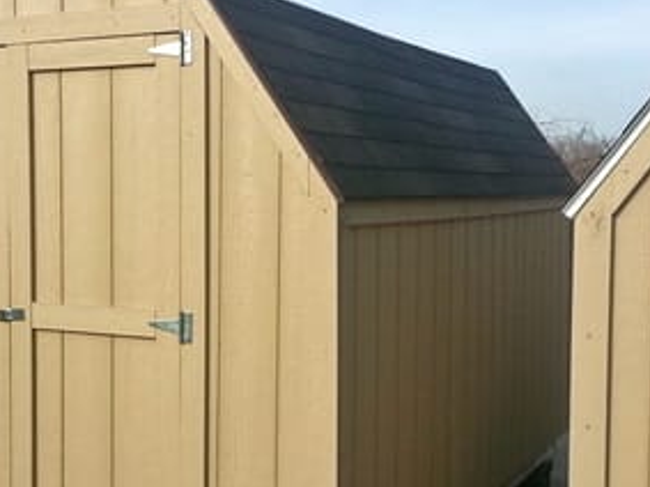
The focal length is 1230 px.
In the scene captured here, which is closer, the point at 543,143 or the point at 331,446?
the point at 331,446

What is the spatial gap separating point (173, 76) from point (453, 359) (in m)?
2.02

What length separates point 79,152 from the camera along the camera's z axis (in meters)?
4.89

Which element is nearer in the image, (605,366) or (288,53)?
(605,366)

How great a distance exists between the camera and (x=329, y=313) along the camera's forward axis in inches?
174

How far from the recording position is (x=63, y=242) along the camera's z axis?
495 cm

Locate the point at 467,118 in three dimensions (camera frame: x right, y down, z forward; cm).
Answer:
(83, -74, 741)

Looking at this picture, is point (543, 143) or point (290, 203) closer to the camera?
point (290, 203)

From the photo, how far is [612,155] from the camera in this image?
389cm

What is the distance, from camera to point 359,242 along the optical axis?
4626 millimetres

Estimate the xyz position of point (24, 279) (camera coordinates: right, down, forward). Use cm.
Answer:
(-124, 15, 501)

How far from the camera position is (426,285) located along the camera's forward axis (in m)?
5.40

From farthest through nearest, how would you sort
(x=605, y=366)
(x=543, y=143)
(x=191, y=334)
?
(x=543, y=143) → (x=191, y=334) → (x=605, y=366)

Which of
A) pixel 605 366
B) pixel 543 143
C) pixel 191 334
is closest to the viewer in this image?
pixel 605 366

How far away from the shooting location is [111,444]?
192 inches

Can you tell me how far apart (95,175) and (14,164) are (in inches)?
15.5

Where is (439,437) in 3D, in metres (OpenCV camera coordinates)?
(0.52, 0.88, 5.64)

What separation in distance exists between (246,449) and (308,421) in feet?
0.97

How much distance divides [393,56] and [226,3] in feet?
7.62

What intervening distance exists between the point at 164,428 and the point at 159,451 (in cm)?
10

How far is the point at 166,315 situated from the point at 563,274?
4.11 m

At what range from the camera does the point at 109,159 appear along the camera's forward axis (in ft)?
15.9

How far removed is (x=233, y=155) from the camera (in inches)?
181
